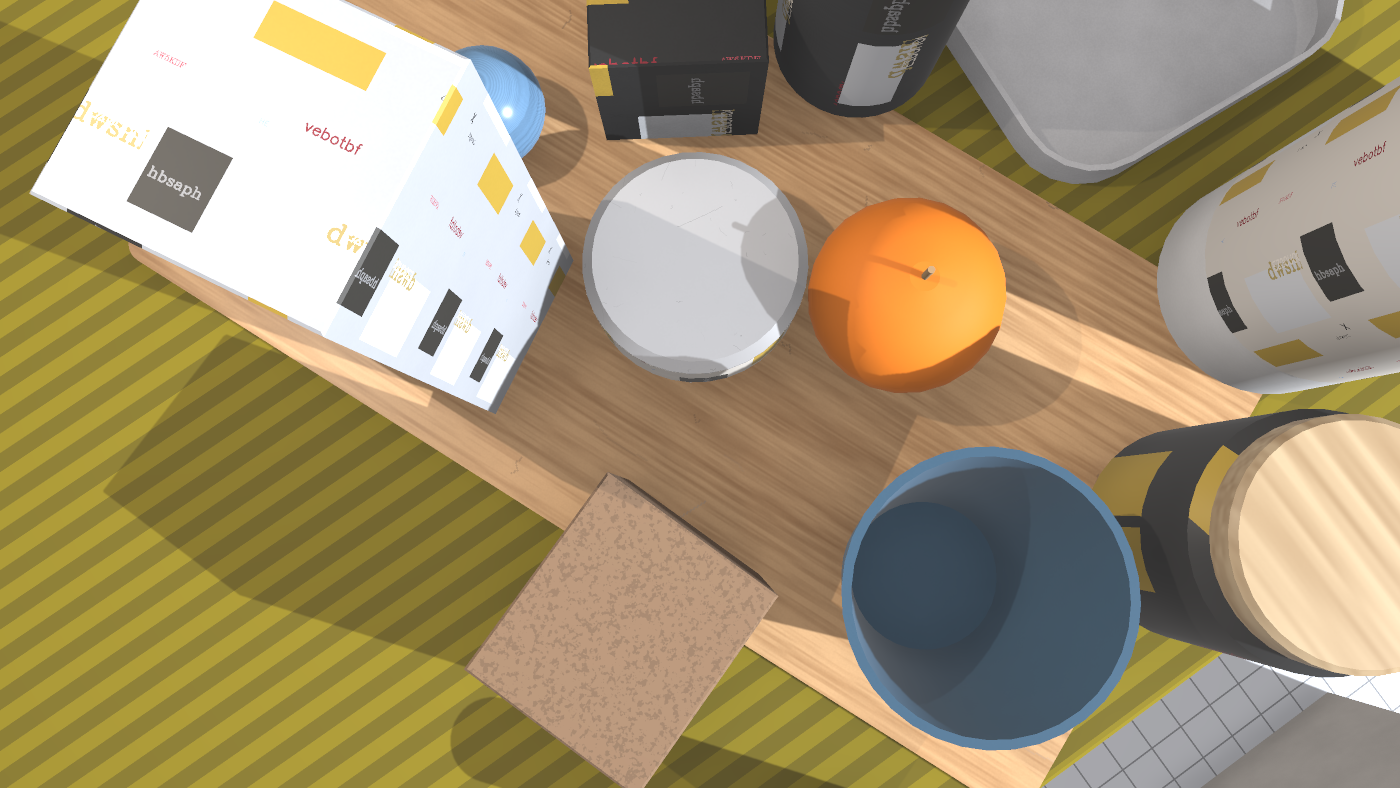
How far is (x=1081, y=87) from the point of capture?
0.425 meters

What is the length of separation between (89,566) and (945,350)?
13.42 inches

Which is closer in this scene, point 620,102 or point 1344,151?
point 1344,151

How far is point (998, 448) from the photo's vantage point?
1.024ft

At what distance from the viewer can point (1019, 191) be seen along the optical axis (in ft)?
1.379

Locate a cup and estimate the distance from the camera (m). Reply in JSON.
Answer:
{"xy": [990, 598], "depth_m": 0.399}

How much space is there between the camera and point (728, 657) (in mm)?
304

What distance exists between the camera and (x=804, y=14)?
35.9 cm

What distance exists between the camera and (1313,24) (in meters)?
0.428

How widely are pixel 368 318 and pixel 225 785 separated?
0.254 m

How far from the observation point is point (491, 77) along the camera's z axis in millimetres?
378

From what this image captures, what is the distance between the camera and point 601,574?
307 mm

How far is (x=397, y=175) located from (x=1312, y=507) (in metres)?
0.266

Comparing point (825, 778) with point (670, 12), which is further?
point (825, 778)

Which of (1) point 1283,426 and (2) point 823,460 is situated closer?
(1) point 1283,426

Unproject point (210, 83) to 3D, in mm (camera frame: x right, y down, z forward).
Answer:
(-108, -69, 227)

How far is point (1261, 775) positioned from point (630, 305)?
910 mm

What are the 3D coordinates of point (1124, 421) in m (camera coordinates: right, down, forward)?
(0.170, 0.011, 0.410)
